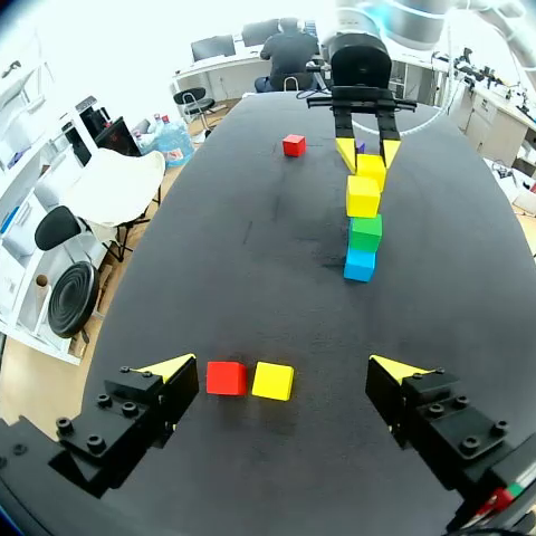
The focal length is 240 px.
Consider the green cube at (365, 229). Is the yellow cube at (274, 379) to its right or its left in the image?
A. right B. left
B
Using the red cube at (223, 376) as the anchor, say whether the green cube at (365, 229) is right or left of it in the image.
A. left B. right
B
Horizontally in the image, is the yellow cube at (274, 379) on the left or the right of the blue cube at (361, 261)?
A. left B. right
A
The green cube at (365, 229) won't move. To reach it, does the red cube at (223, 376) go up or down in the image?
A. down B. up
B
in the photo, does the yellow cube at (274, 379) have to go down or up to get to the blue cube at (361, 261)?
A. up B. down
A
